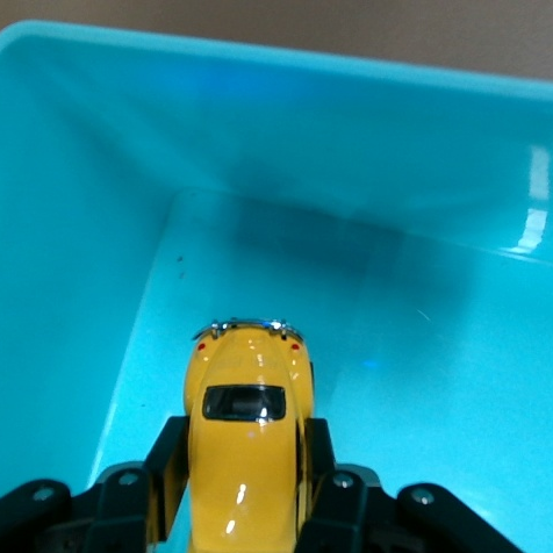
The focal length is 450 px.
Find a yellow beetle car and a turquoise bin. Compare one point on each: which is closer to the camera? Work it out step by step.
Yellow beetle car: at (249, 374), depth ≈ 14.3 cm
Turquoise bin: at (443, 223), depth ≈ 17.8 cm
Depths: 14.3 < 17.8
Answer: yellow beetle car
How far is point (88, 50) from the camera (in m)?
0.13
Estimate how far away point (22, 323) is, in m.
0.15
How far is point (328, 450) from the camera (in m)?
0.13
